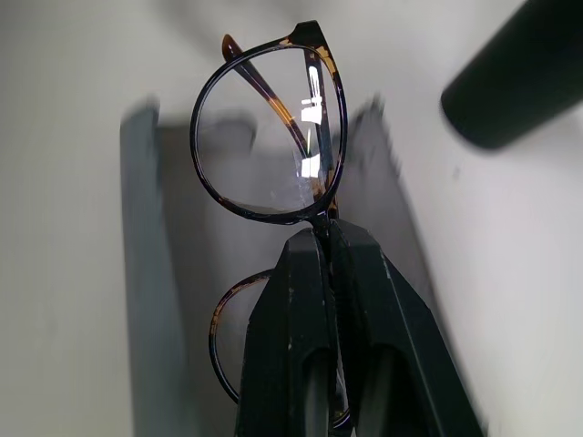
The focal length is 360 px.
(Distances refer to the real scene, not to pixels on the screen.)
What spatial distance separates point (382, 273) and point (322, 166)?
0.05m

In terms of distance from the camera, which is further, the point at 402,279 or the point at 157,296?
the point at 157,296

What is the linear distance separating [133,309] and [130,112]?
0.09 metres

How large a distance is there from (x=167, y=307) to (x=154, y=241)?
0.03 m

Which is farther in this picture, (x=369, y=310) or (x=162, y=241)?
(x=162, y=241)

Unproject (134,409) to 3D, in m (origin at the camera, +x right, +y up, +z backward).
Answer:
(-0.048, -0.061, -0.113)

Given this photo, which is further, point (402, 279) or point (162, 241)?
point (162, 241)

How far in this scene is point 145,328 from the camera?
4.85 inches

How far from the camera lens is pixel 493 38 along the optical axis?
202 mm

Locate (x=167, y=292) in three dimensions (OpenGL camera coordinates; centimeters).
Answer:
(-4.3, -2.7, -12.9)

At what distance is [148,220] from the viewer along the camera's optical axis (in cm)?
13.8

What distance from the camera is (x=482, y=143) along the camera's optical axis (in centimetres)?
23.5

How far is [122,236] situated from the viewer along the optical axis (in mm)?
135

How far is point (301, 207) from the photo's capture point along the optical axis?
0.11 m

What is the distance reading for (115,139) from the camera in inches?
5.88

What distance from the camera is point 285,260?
7.6cm

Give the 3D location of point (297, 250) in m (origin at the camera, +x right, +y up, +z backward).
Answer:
(0.002, -0.007, -0.079)

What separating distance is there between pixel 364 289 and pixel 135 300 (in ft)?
0.30

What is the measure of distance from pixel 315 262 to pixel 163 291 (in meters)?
0.08

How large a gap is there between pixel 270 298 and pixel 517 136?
0.24 m

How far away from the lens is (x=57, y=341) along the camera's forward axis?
119 mm
